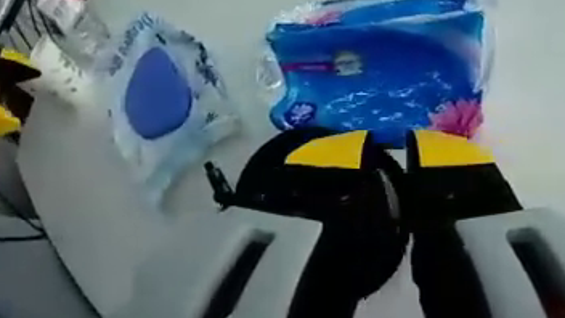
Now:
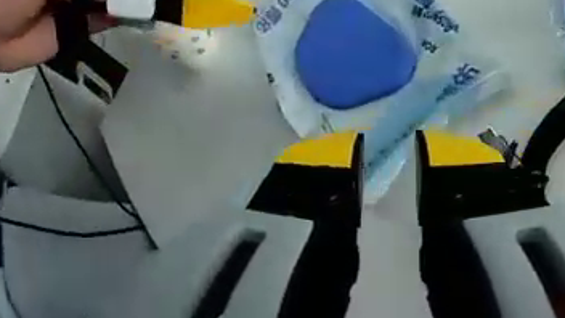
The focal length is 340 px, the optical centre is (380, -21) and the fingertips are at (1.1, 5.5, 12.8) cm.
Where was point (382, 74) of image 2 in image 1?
[173, 113]
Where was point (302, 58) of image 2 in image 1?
[129, 98]
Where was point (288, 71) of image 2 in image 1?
[121, 108]
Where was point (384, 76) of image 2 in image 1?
[174, 114]
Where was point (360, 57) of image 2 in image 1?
[162, 98]
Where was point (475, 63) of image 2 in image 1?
[219, 110]
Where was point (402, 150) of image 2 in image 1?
[167, 169]
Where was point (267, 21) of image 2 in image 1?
[113, 66]
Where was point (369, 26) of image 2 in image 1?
[170, 75]
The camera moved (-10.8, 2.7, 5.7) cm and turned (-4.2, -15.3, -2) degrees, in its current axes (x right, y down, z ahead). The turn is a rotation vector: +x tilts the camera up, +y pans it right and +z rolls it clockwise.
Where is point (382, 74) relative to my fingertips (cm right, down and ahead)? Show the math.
Same point in image 1: (173, 113)
Lens distortion: too large to triangulate
Depth by eye ~ 20.2 cm
Right of the camera ~ 0.1 cm
Down from the camera ~ 5.9 cm
Offset = (right, down, depth) - fingertips = (0.1, 5.9, 20.2) - (1.1, 5.5, 12.8) = (-1.0, 0.4, 7.4) cm
Between the fingers? no
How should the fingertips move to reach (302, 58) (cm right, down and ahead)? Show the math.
Same point in image 1: (129, 98)
Lens distortion: too large to triangulate
Depth by eye ~ 24.3 cm
Right of the camera ~ -5.8 cm
Down from the camera ~ 5.9 cm
Offset = (right, down, depth) - fingertips = (-5.8, 5.9, 24.3) - (1.1, 5.5, 12.8) = (-6.9, 0.4, 11.5) cm
Between the fingers? no
